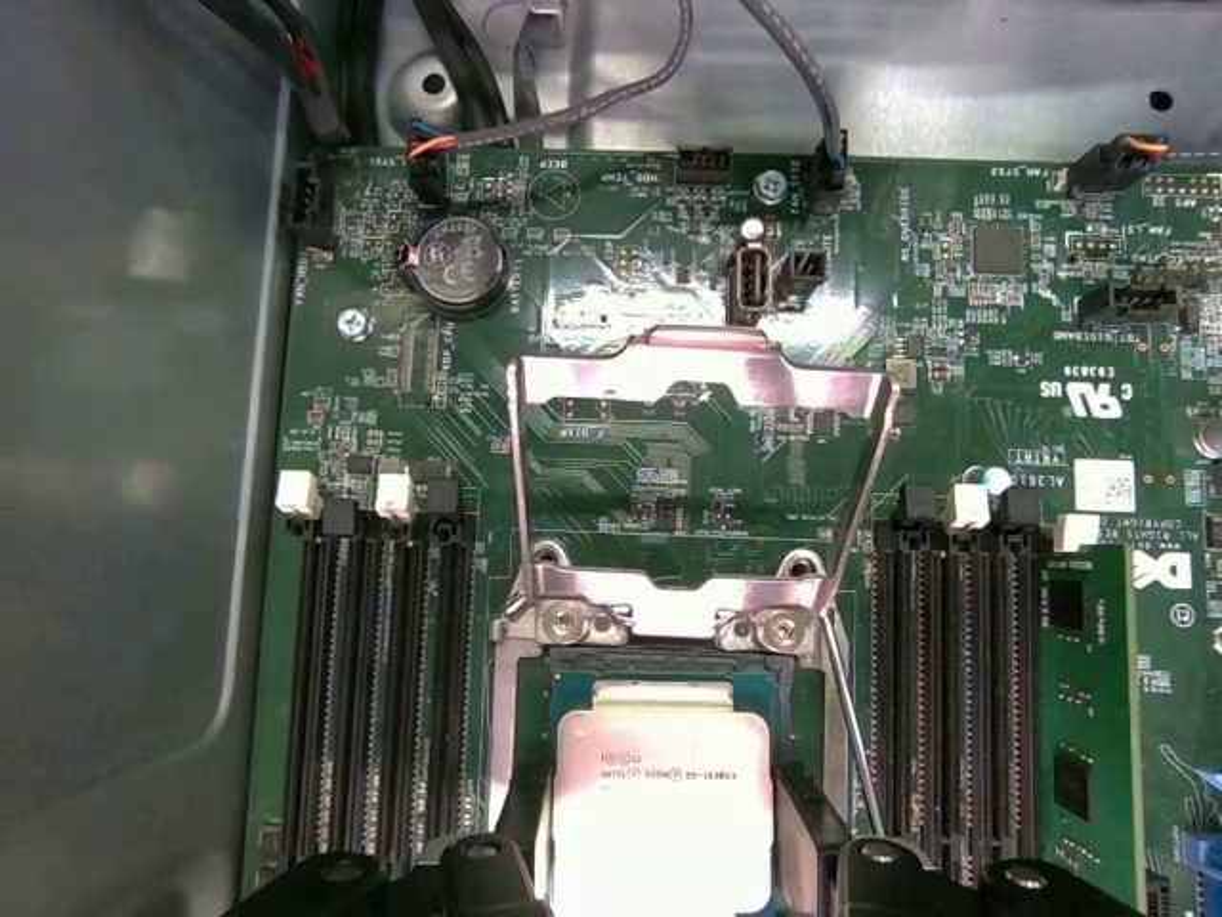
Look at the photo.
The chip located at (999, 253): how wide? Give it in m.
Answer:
Approximately 0.012 m.
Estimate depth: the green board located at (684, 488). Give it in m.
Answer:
0.167 m or so.
